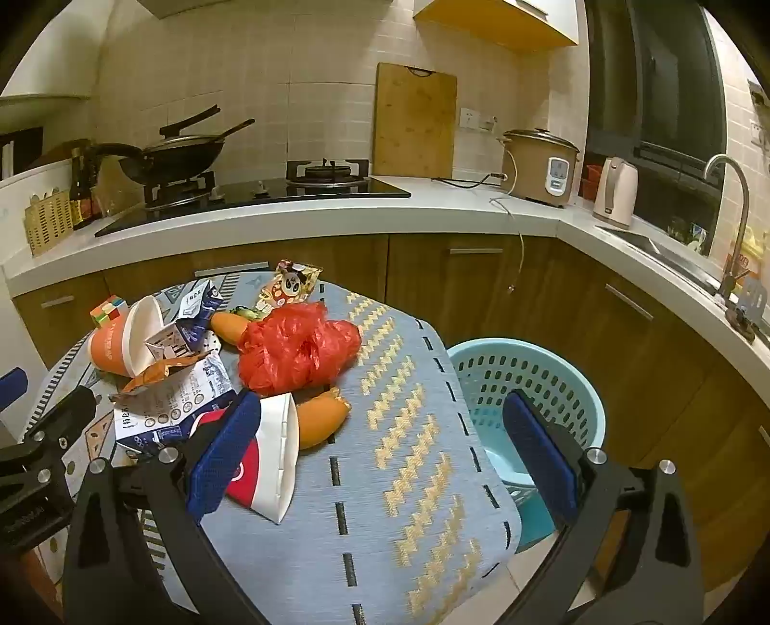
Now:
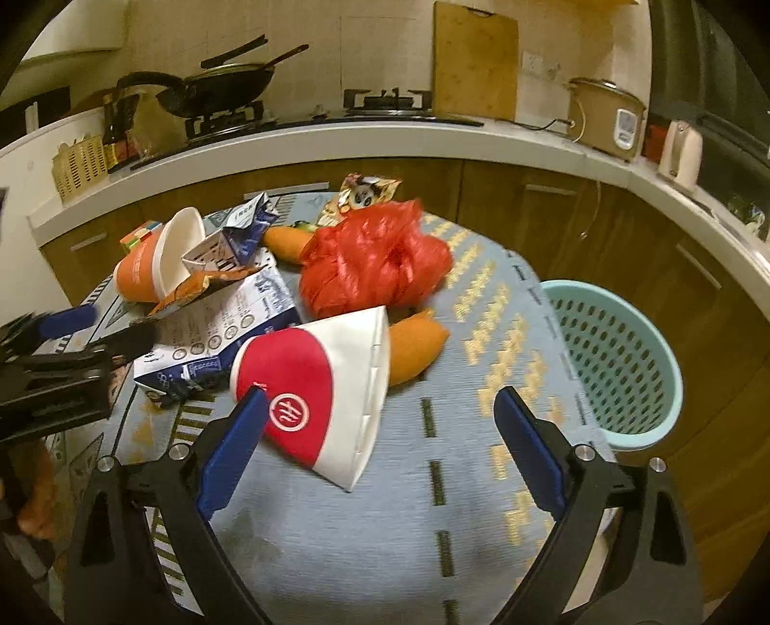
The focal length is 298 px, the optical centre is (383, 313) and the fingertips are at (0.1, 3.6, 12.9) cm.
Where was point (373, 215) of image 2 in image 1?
[289, 314]
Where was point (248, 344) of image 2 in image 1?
[200, 419]
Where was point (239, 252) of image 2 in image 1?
[190, 339]
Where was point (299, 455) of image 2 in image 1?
[239, 497]
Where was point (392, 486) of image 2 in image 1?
[308, 521]
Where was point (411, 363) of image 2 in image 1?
[319, 431]
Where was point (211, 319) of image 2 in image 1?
[172, 396]
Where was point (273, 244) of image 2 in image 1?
[217, 329]
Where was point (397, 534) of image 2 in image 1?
[311, 555]
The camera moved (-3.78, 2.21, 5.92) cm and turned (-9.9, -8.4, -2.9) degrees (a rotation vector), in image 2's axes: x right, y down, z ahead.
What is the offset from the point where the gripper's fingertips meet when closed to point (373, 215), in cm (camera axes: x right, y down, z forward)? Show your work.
Same point in image 1: (289, 314)
Lens distortion: too large to triangulate
Depth by eye ≈ 20.0 cm
Right of the camera ≈ -0.7 cm
Down from the camera ≈ -6.9 cm
Offset = (right, down, depth) - fingertips = (-0.7, -6.9, 20.0) - (0.1, 3.6, 12.9) = (-0.8, -10.5, 7.1) cm
Is that point where the fingertips would close? no
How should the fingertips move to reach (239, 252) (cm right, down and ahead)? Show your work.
Same point in image 1: (190, 339)
Lens distortion: too large to triangulate
Depth by eye ≈ 21.8 cm
Right of the camera ≈ -11.7 cm
Down from the camera ≈ -4.9 cm
Offset = (right, down, depth) - fingertips = (-11.7, -4.9, 21.8) - (0.1, 3.6, 12.9) = (-11.8, -8.5, 8.9) cm
Is that point where the fingertips would close? no
